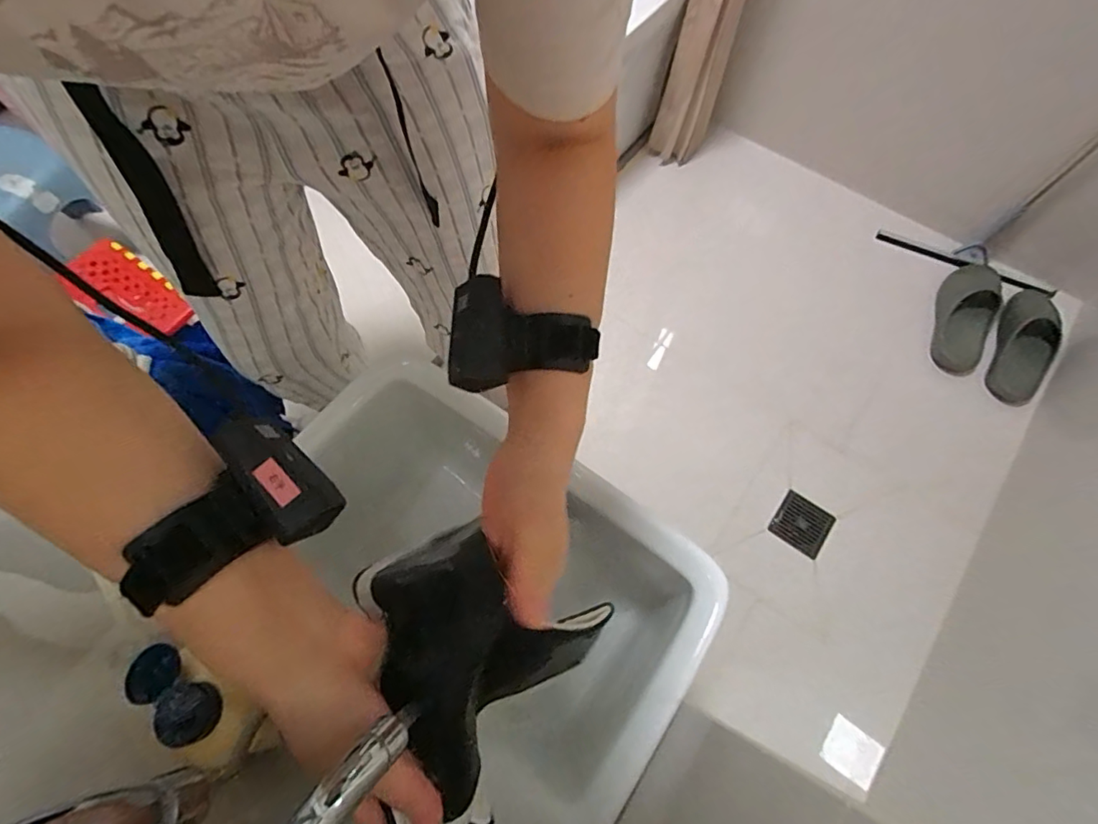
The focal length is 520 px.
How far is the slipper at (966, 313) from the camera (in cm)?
115.7
